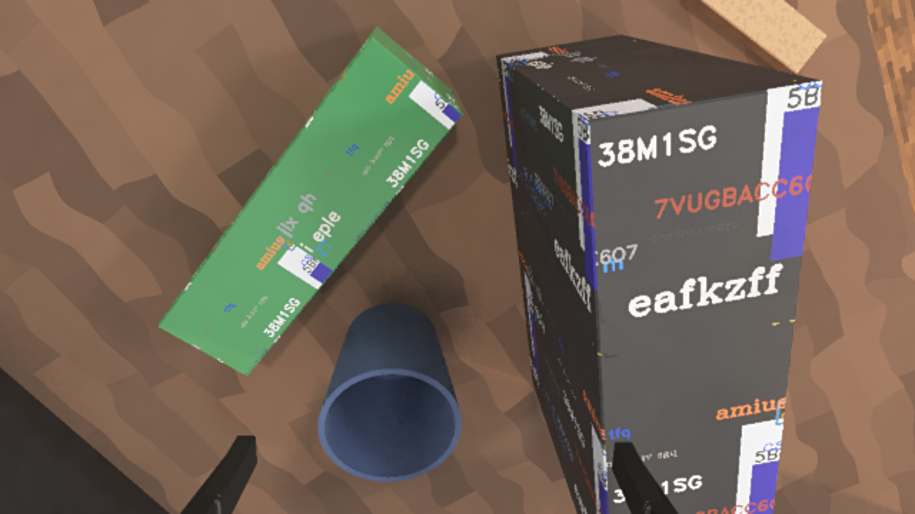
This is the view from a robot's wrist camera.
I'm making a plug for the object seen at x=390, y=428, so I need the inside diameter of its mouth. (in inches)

approximately 2.8 in

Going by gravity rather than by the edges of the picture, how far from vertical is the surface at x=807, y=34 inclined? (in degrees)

approximately 90°

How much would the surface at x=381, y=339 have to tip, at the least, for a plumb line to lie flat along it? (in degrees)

approximately 6°

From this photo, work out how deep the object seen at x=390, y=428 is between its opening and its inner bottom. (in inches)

approximately 3.2 in

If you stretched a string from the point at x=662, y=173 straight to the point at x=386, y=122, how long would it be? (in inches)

approximately 5.3 in

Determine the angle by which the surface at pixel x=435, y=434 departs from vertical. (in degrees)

approximately 5°

